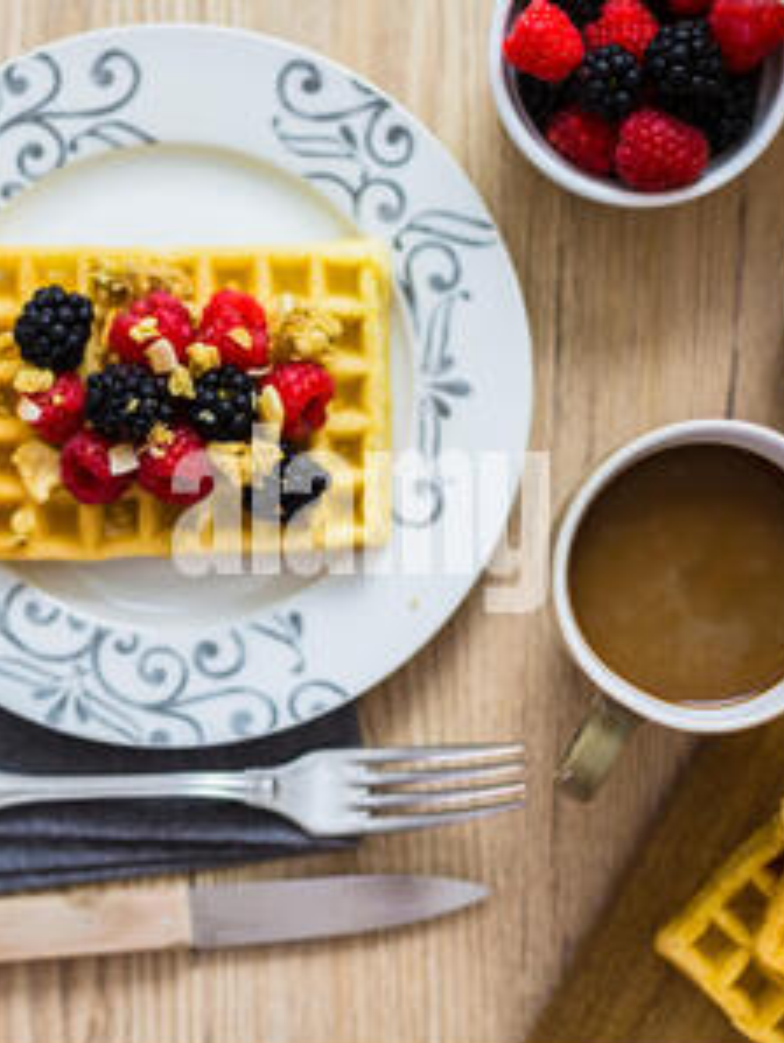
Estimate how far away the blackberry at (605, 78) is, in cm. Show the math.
Opposite edges: (627, 50), (587, 112)
True size ≈ 2.1 cm
Size in pixels = √((627 - 587)² + (112 - 50)²) = 74 px
Focal length ≈ 2660 px
Depth = focal length × true size / size in pixels = 2660 × 2.1 / 74 = 75.5 cm
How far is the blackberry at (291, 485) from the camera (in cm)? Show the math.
Opposite edges: (246, 514), (310, 452)
True size ≈ 2.6 cm
Size in pixels = √((310 - 246)² + (514 - 452)²) = 89 px
Depth = focal length × true size / size in pixels = 2660 × 2.6 / 89 = 77.7 cm
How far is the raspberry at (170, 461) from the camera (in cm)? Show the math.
Opposite edges: (174, 426), (174, 506)
True size ≈ 2.3 cm
Size in pixels = 506 - 426 = 80 px
Depth = focal length × true size / size in pixels = 2660 × 2.3 / 80 = 76.5 cm
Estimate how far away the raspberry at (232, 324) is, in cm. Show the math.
Opposite edges: (234, 289), (235, 367)
True size ≈ 2.3 cm
Size in pixels = √((235 - 234)² + (367 - 289)²) = 78 px
Depth = focal length × true size / size in pixels = 2660 × 2.3 / 78 = 78.4 cm
